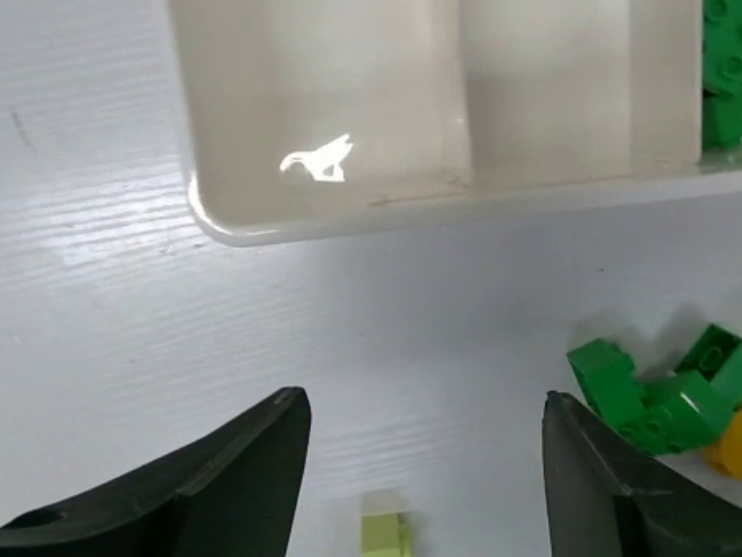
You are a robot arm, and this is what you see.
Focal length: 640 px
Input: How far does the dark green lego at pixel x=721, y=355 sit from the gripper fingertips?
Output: 0.213 m
